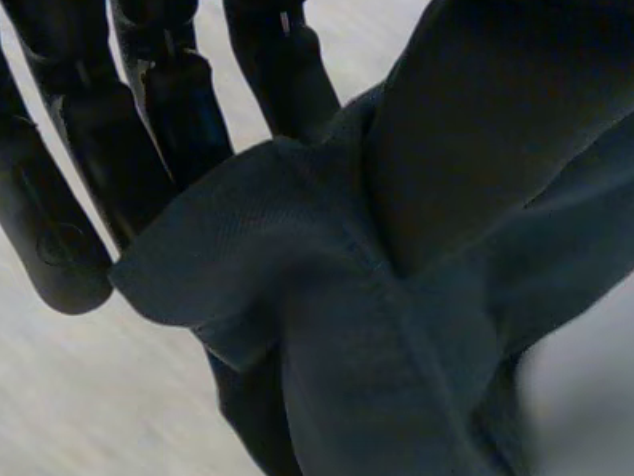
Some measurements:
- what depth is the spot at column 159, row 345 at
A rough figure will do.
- About 57 centimeters
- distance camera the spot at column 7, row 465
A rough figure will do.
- About 51 centimeters
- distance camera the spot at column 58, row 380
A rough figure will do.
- About 54 centimeters
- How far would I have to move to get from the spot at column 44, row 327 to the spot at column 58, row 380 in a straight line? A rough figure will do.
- About 5 centimeters
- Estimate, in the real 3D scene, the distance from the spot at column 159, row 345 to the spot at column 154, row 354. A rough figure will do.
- About 1 centimeter
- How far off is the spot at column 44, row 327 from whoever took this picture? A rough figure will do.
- About 54 centimeters
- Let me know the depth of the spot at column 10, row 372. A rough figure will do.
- About 53 centimeters
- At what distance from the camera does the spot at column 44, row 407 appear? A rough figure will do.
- About 53 centimeters
